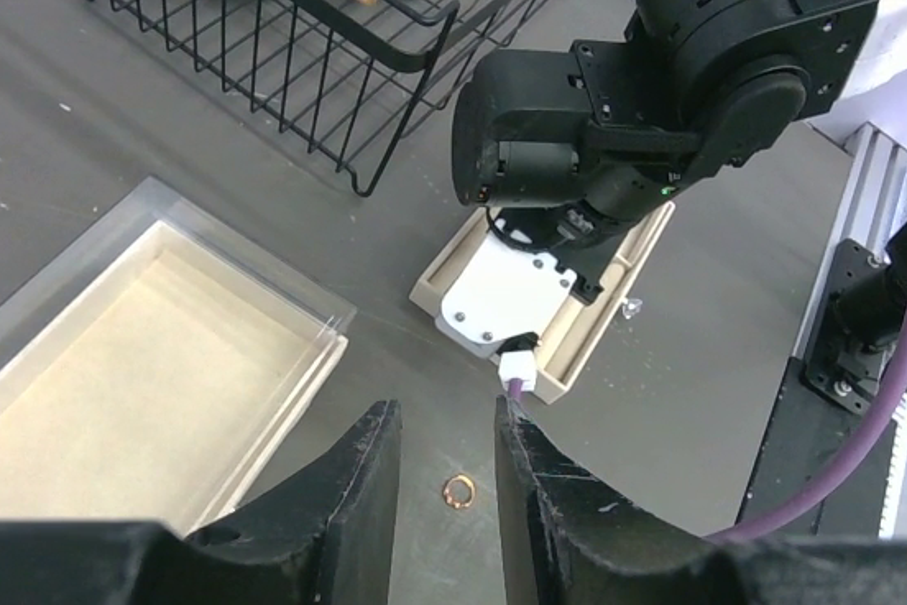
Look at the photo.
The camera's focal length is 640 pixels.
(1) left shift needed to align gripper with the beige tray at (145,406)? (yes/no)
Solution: Yes
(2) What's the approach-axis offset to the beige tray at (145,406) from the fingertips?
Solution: The approach-axis offset between the TCP and the beige tray at (145,406) is 11.3 cm.
